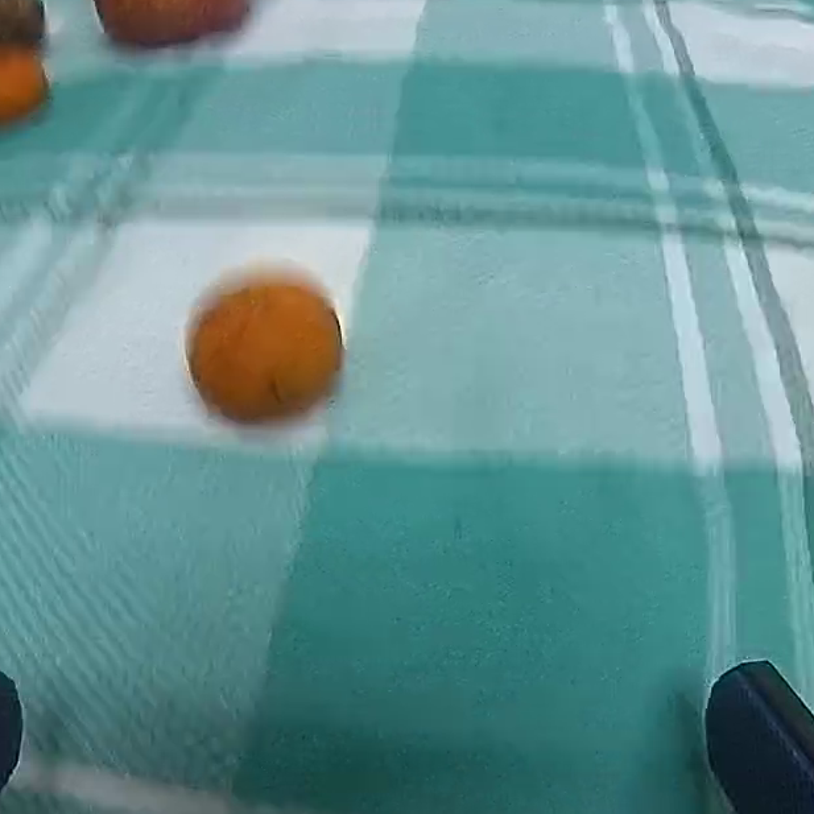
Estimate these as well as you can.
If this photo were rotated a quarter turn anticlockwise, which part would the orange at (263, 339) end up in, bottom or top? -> bottom
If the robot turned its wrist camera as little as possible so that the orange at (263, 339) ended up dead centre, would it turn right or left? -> left
